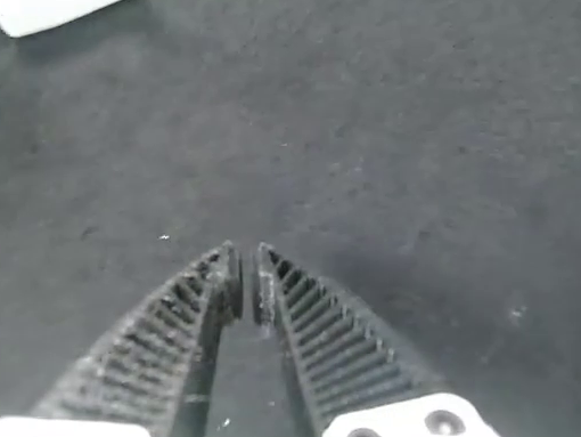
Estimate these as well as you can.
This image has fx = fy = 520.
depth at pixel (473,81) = 18 centimetres
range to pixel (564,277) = 17 centimetres
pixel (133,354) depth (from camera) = 9 centimetres
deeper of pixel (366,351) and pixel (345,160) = Pixel (345,160)
